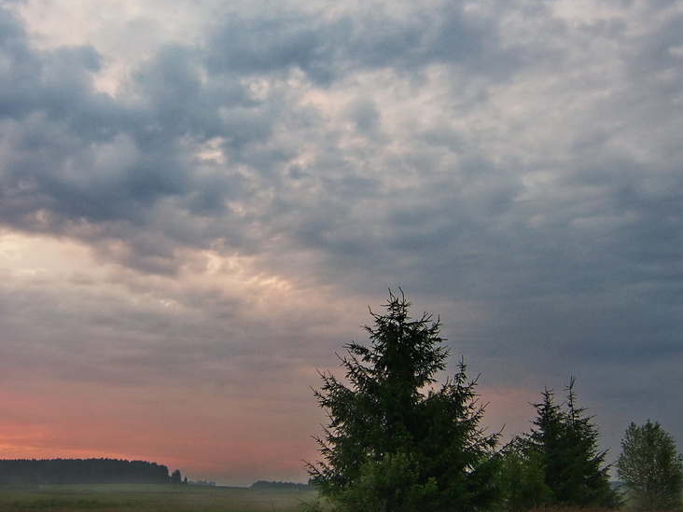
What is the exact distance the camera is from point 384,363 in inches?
891

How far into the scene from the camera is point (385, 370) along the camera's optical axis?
2274 centimetres

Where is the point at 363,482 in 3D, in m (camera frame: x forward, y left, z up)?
(17.92, -0.61, -7.01)

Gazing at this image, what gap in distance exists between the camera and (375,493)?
1821cm

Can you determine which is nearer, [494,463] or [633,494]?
[494,463]

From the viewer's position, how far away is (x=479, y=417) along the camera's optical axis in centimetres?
2233

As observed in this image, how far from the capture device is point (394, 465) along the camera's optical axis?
18122mm

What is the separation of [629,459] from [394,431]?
2304 inches

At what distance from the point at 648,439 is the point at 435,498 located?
58.9 m

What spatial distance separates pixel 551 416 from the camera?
44133 mm

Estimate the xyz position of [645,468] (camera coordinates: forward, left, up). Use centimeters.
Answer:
(6711, -3205, -2334)

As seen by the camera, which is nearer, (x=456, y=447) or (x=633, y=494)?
(x=456, y=447)

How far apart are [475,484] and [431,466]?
82.1 inches

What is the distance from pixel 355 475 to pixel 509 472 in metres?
13.1

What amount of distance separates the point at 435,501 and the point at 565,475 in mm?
26387

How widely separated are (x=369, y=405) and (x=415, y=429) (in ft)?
6.07

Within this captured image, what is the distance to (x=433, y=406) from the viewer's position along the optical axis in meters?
21.7

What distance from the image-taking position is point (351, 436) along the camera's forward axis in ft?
71.2

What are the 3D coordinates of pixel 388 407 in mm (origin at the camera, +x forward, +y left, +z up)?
(21599, -1611, -5616)

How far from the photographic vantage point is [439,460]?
20688 millimetres
